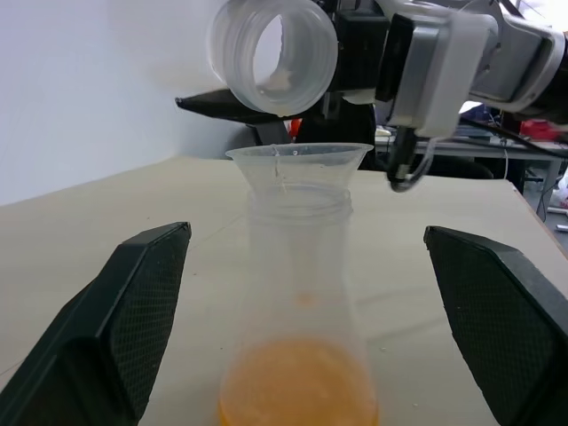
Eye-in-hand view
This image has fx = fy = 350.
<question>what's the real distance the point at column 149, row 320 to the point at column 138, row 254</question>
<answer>1.4 cm.</answer>
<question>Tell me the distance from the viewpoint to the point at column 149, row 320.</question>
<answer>7.0 cm.</answer>
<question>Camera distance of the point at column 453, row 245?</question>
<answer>8.9 cm.</answer>
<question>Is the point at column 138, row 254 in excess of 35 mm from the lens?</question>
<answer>Yes.</answer>
